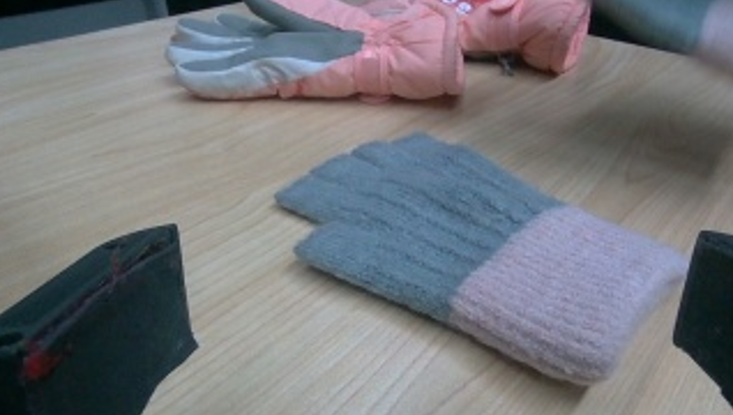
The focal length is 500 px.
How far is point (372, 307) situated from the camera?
0.179m

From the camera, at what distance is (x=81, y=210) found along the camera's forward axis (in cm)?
23.3

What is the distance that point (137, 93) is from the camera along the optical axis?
353 mm

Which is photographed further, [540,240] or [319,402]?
[540,240]

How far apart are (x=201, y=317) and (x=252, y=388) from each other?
0.124 ft

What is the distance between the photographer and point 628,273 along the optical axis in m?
0.160

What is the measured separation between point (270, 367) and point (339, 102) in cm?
21.4

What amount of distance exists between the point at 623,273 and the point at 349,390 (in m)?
0.096

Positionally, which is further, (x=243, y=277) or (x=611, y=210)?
(x=611, y=210)

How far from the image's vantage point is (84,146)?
0.943ft

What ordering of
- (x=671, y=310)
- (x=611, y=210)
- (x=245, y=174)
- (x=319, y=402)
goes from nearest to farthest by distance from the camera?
(x=319, y=402), (x=671, y=310), (x=611, y=210), (x=245, y=174)

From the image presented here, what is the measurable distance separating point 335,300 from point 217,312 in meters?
0.042

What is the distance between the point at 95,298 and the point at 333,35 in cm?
29.6

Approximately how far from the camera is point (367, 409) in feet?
0.473

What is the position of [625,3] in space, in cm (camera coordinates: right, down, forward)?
(11.7, -9.2, 22.4)

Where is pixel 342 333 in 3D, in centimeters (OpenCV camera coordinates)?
(-0.8, 4.3, 16.9)

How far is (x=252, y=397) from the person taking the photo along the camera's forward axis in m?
0.148

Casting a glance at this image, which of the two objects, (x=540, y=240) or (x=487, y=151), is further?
(x=487, y=151)

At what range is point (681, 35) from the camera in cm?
21.6

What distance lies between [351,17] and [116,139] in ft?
0.576

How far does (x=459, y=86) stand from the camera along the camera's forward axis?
31.4 cm

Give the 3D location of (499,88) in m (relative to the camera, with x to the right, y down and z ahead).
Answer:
(0.094, -0.083, 0.354)

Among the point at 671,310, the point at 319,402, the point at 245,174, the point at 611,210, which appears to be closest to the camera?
the point at 319,402
